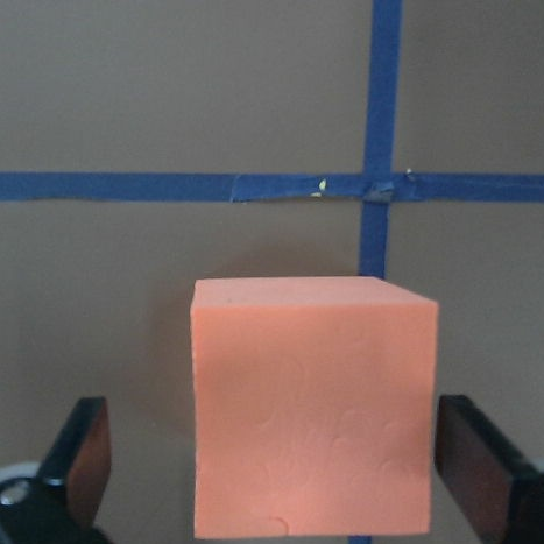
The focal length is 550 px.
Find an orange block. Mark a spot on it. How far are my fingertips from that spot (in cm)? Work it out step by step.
Where the fingertips would meet: at (271, 409), depth ≈ 15.9 cm
Orange block: at (313, 367), depth ≈ 13.7 cm
Forward = object depth − fingertip depth = 13.7 − 15.9 = -2.2 cm
Right of the fingertips ≈ 0.9 cm
Down from the fingertips ≈ -1.6 cm
Distance = √(forward² + right² + down²) = √((-2.2)² + 0.9² + (-1.6)²) = 2.9 cm
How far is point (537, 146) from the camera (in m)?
0.191
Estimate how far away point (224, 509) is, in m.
0.142
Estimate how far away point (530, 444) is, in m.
0.205
